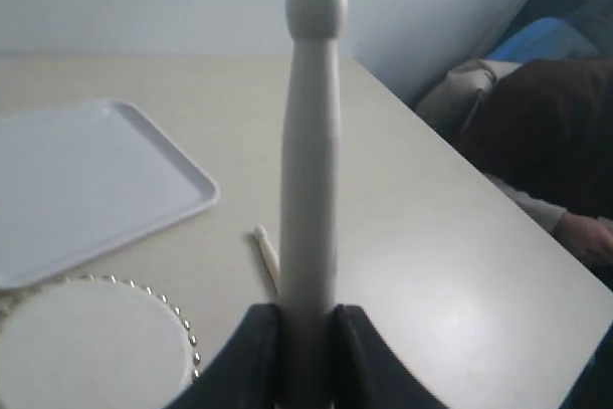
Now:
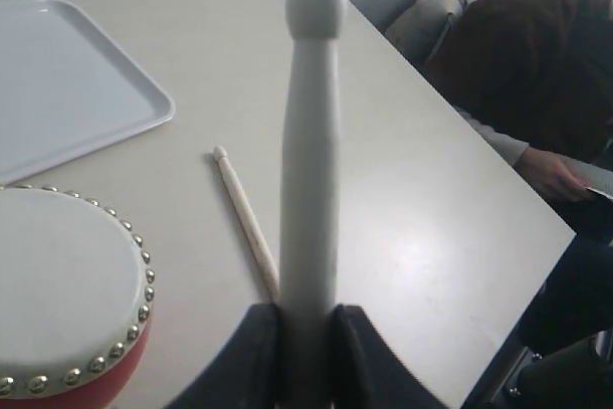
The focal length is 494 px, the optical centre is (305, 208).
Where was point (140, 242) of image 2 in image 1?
[188, 326]
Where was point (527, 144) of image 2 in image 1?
[564, 209]
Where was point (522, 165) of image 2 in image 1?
[560, 230]
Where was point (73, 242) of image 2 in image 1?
[129, 327]
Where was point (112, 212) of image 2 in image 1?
[163, 298]
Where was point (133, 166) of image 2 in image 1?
[180, 248]
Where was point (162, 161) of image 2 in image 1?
[207, 242]
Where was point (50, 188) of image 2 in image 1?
[110, 277]
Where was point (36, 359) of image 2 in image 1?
out of view
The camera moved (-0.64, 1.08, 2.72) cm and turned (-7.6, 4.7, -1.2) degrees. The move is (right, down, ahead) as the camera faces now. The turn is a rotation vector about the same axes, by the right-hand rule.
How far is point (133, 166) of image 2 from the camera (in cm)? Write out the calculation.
Match in image 1: (180, 248)
Lens distortion: small
Corrected for the turn = (180, 248) rotated by (7.6, -4.7, 1.2) degrees = (136, 179)
Parallax in y = 179 - 166 = 13 px
Pixels from centre = 179 - 208 = -29 px
Depth = (focal length × move down - pixels from centre × move ahead) / parallax = (494 × 1.08 - (-29) × 2.72) / 13 = (533.52 - (-78.88)) / 13 = 612.4 / 13 = 47.1 cm
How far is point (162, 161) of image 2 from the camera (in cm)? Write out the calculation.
Match in image 1: (207, 242)
Lens distortion: small
Corrected for the turn = (207, 242) rotated by (7.6, -4.7, 1.2) degrees = (164, 174)
Parallax in y = 174 - 161 = 13 px
Pixels from centre = 174 - 208 = -34 px
Depth = (focal length × move down - pixels from centre × move ahead) / parallax = (494 × 1.08 - (-34) × 2.72) / 13 = (533.52 - (-92.48)) / 13 = 626 / 13 = 48.2 cm
